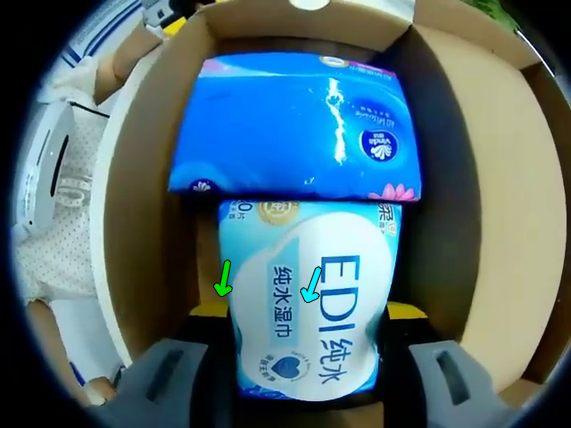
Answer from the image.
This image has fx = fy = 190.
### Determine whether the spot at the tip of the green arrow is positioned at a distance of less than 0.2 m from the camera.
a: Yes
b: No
a

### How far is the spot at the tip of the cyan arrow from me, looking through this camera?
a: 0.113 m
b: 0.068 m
b

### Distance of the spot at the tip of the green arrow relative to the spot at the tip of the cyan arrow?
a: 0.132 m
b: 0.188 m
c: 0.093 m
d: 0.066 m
c

